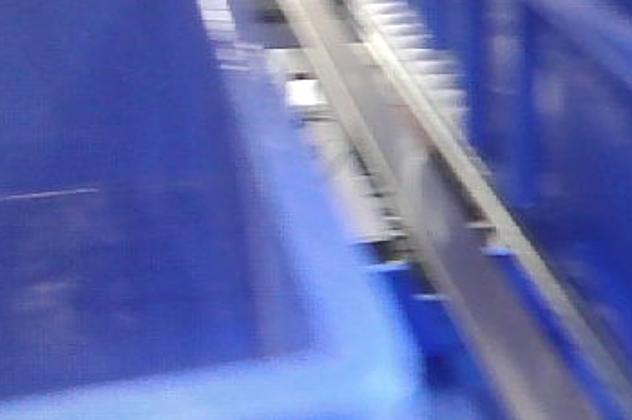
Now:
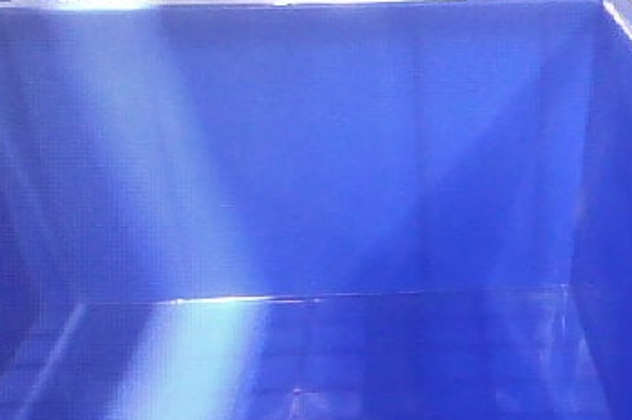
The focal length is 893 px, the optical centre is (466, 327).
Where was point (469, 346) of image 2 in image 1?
[118, 226]
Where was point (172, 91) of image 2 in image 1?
out of view
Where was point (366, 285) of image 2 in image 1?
[22, 186]
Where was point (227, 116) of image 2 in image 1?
out of view
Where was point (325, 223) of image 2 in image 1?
out of view
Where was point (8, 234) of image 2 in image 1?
out of view
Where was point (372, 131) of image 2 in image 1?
out of view
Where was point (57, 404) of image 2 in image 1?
out of view
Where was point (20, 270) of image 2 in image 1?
out of view
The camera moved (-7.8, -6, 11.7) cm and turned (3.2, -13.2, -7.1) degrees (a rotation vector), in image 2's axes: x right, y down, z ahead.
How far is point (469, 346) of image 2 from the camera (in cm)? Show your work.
In image 1: (118, 226)
Lens distortion: small
With the camera's turn undone = (118, 226) rotated by (-3.2, 13.2, 7.1) degrees = (351, 253)
Disparity in x = 351 - 469 = -118 px
Pixels from centre = 351 - 466 = -115 px
Depth = (focal length * move right - pixels from centre * move ahead) / disparity = (893 * (-7.8) - (-115) * 11.7) / (-118) = (-6965.4 - (-1345.5)) / (-118) = -5619.9 / (-118) = 47.6 cm
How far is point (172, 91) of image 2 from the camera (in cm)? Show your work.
In image 1: out of view, so can't triangulate
Depth ≈ 46.0 cm
